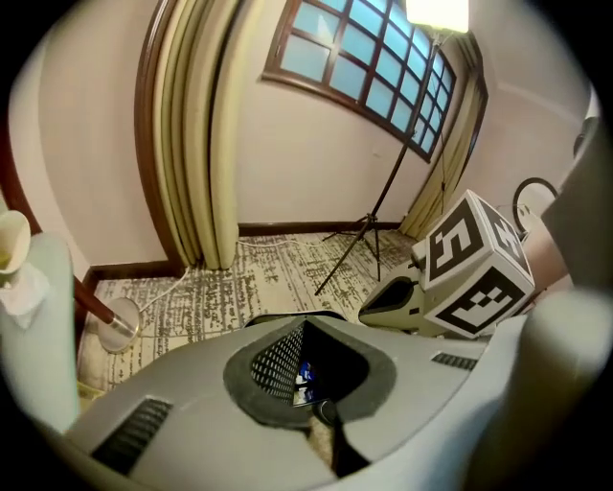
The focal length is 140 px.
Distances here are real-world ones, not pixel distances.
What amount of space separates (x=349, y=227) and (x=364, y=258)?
1.140 feet

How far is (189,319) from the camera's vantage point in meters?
0.480

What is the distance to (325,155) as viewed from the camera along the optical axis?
0.808 metres

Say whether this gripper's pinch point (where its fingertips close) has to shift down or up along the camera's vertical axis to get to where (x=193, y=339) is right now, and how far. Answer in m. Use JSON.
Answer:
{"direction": "down", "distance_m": 0.331}

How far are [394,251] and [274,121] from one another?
4.686ft

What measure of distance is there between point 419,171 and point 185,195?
1942 mm

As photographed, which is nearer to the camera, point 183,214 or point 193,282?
point 183,214

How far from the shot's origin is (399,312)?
0.130 m

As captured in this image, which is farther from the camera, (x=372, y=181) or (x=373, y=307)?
(x=372, y=181)

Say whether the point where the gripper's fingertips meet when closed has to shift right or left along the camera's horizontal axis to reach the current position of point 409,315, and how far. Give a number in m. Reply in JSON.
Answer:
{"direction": "right", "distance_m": 0.101}

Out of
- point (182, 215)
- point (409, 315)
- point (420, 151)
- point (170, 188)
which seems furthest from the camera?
point (420, 151)

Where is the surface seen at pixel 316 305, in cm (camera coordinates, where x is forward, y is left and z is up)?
(70.0, -7.3, -32.1)

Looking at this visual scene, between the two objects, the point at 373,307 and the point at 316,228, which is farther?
the point at 316,228

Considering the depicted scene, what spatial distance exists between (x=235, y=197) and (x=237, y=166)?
0.533 ft

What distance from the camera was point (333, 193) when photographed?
1.018 m

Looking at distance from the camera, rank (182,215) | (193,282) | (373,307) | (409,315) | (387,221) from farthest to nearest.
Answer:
1. (387,221)
2. (193,282)
3. (182,215)
4. (373,307)
5. (409,315)

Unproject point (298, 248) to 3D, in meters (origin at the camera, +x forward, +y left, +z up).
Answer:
(0.997, 0.026, -0.045)

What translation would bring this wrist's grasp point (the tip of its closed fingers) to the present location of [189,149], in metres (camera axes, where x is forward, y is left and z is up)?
(0.243, 0.378, 0.359)

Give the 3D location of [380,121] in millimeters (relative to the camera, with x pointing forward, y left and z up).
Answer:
(740, -533, 822)

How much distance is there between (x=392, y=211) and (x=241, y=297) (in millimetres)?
1649

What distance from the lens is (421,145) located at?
1018mm

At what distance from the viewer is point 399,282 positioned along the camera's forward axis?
0.519 ft

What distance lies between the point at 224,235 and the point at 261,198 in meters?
0.350

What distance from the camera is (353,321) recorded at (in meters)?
0.667

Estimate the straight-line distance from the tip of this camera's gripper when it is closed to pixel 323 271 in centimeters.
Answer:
79.8

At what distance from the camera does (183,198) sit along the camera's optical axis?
0.484 m

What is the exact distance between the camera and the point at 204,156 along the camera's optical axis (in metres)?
0.387
